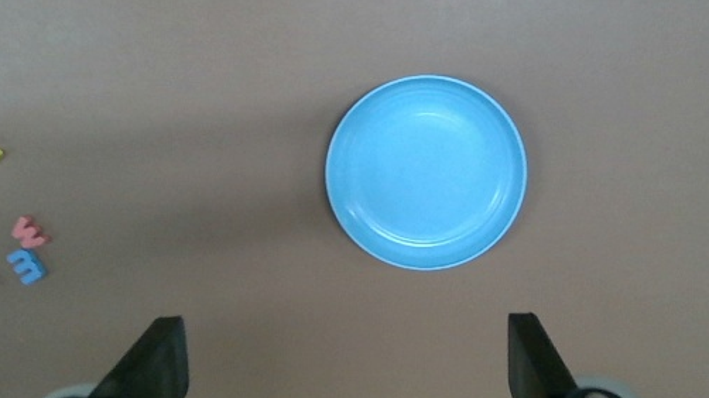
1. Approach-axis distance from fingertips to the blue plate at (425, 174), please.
0.392 meters
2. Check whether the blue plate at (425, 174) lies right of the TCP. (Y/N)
Y
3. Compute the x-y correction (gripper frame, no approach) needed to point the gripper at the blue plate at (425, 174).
right 0.057 meters / down 0.038 meters
